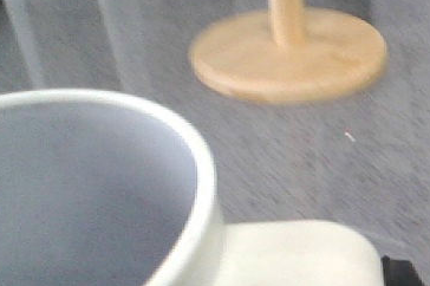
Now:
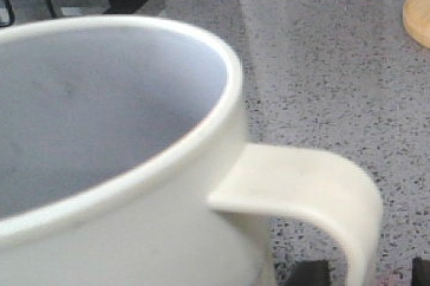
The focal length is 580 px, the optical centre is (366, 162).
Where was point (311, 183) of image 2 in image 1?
moved
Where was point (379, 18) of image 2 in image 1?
[176, 49]
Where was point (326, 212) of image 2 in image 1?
moved
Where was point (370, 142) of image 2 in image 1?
hidden
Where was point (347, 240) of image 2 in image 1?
moved
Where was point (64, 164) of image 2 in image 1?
out of view
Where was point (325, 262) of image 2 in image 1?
on the gripper
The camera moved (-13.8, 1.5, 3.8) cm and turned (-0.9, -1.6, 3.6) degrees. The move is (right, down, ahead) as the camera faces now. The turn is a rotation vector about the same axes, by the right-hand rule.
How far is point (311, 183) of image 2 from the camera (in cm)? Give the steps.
Match in image 1: it moved, so can't triangulate
Estimated depth ≈ 10.5 cm
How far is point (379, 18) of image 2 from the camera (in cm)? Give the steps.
Match in image 1: (176, 49)
Lens distortion: small
Without the rotation = (176, 49) rotated by (0.9, 1.6, -3.6) degrees = (186, 52)
Shift in x = 186 - 379 = -193 px
Pixels from centre = 186 - 366 = -180 px
Depth = (focal length × move right - pixels from centre × move ahead) / shift = (580 × (-13.8) - (-180) × 3.8) / (-193) = (-8004 - (-684)) / (-193) = -7320 / (-193) = 37.9 cm
